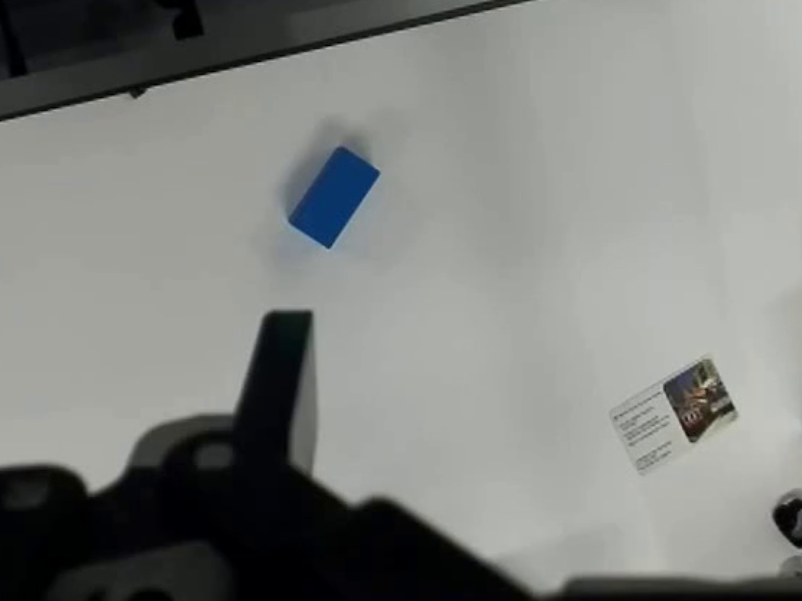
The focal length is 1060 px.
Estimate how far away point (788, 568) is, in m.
0.771
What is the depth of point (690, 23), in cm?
72.5
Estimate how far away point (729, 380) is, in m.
0.752
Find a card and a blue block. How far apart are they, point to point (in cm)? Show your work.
Card: pixel (679, 411), depth ≈ 74.8 cm
Blue block: pixel (333, 197), depth ≈ 68.3 cm
Difference across the image ≈ 28.3 cm
Depth difference = 74.8 − 68.3 = 6.5 cm
Total distance = √(difference across the image² + depth difference²) = √(28.3² + 6.5²) = 29.0 cm
